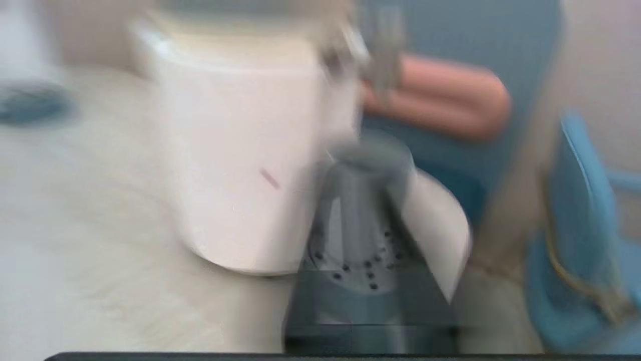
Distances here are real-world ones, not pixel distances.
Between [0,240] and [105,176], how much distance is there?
165 millimetres

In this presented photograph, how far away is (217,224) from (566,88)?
1.10 metres

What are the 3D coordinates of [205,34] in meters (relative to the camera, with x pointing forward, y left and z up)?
(0.251, 0.090, 0.116)

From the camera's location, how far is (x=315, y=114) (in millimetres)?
282

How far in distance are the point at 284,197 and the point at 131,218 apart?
0.28m

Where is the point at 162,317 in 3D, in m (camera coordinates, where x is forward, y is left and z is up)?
(0.326, 0.160, -0.136)

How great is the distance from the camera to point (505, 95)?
1.02 meters

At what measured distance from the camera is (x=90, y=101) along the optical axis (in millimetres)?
834

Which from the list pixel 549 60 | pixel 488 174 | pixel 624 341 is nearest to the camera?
pixel 624 341

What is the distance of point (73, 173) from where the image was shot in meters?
0.55

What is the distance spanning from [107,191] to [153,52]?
1.104 feet

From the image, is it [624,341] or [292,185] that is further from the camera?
[624,341]

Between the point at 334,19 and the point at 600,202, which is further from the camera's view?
the point at 600,202

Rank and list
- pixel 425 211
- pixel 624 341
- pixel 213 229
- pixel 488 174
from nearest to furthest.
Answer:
1. pixel 213 229
2. pixel 425 211
3. pixel 624 341
4. pixel 488 174

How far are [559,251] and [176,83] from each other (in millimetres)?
775

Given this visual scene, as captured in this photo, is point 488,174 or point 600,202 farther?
point 488,174

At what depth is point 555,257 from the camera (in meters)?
0.69

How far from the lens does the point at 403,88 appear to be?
1.15 m

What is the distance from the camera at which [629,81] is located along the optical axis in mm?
885

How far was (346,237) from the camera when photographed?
264 millimetres

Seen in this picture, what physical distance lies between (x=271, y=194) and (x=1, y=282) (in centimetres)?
32.6

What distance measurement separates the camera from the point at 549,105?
100.2cm

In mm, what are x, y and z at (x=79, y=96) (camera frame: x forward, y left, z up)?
(862, 645, 234)
